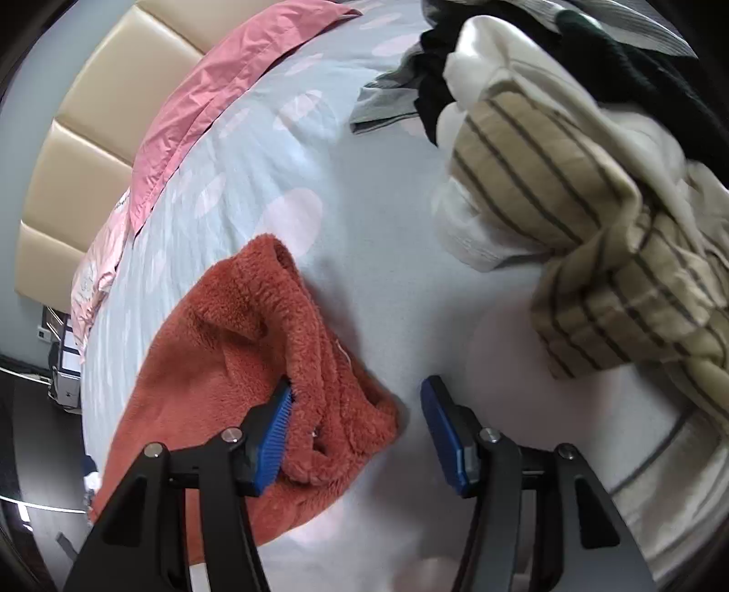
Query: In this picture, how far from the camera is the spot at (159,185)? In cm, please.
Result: 47.1 centimetres.
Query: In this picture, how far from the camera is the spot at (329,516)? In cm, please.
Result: 12.0 centimetres.
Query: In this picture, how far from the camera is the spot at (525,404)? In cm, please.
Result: 9.4 centimetres.
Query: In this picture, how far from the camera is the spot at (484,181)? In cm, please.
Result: 7.3 centimetres.
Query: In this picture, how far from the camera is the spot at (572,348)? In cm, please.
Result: 6.7 centimetres.
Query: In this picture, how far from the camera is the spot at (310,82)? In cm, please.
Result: 26.3 centimetres.
